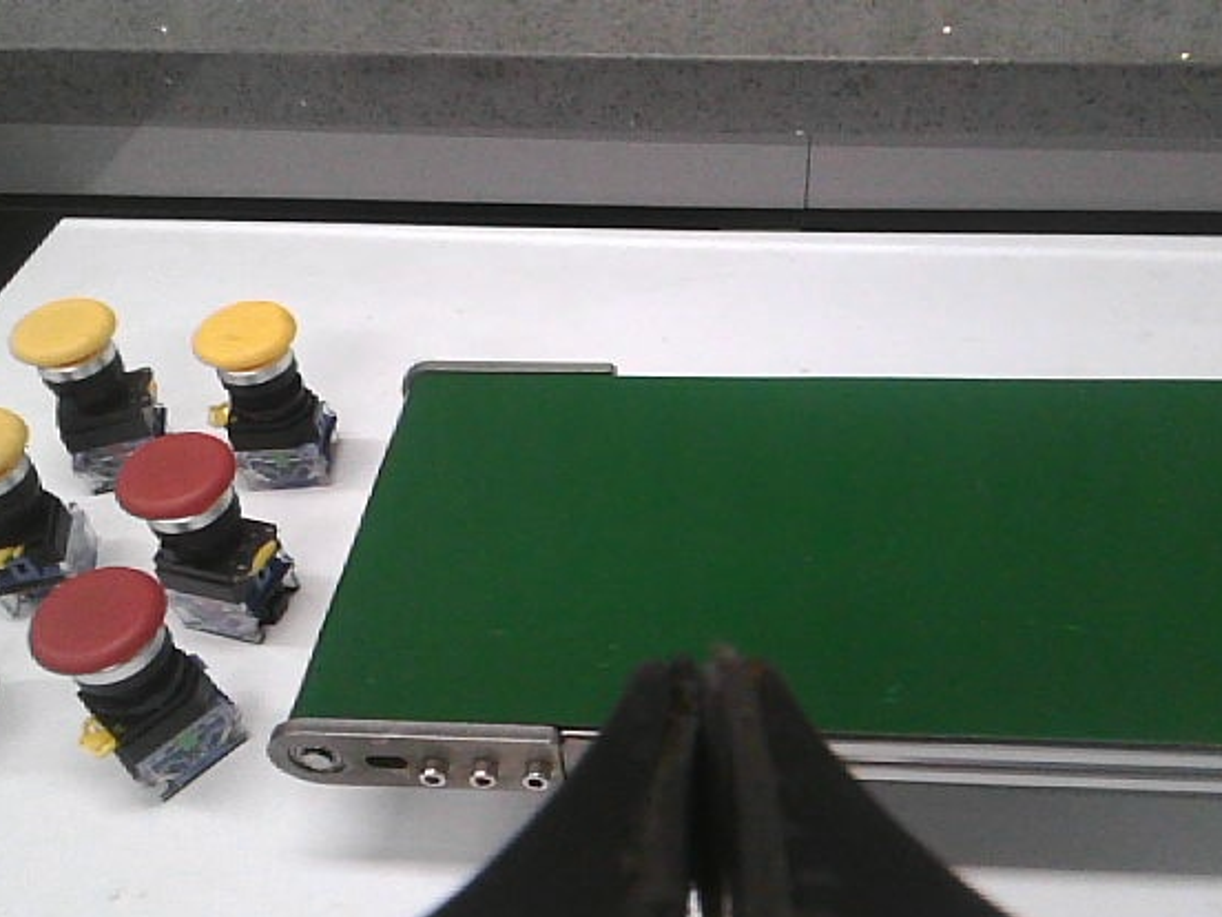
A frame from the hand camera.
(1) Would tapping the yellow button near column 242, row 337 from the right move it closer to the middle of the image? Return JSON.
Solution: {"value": "no"}
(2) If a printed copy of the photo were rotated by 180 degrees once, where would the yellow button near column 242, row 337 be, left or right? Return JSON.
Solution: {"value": "right"}
